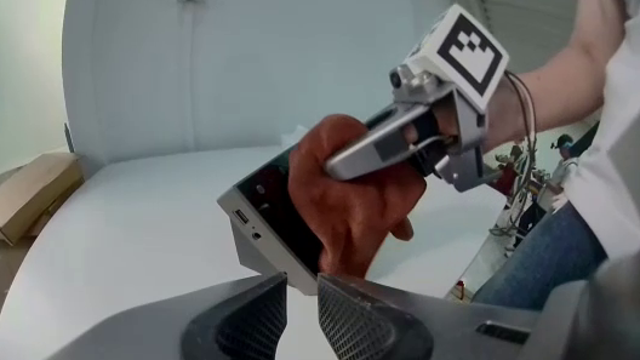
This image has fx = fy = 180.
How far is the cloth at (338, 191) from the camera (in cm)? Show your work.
True size ≈ 12.9 cm
Opposite edges: (295, 148), (385, 237)
Size in pixels = √((385 - 295)² + (237 - 148)²) = 127 px
Distance from the camera = focal length · true size / size in pixels = 180 · 12.9 / 127 = 18.3 cm
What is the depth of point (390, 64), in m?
0.809
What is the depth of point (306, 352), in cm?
12.6
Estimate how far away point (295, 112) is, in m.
0.661
